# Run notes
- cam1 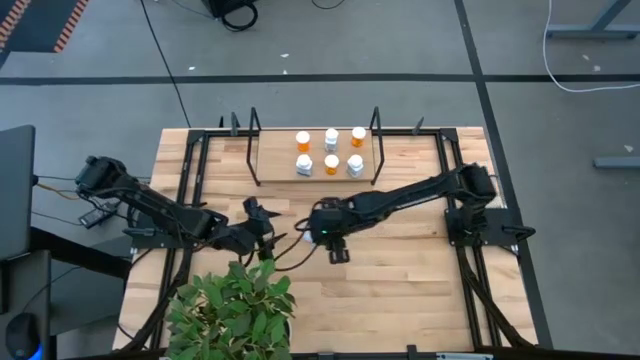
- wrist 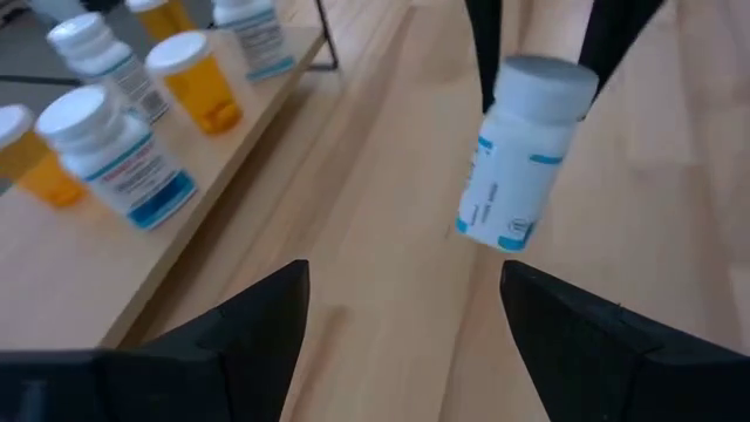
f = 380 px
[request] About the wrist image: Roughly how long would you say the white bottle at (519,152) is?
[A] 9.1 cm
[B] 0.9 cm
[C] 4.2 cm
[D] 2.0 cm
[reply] A
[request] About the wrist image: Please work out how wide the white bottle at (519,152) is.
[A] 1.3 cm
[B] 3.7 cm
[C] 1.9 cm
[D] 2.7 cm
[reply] B
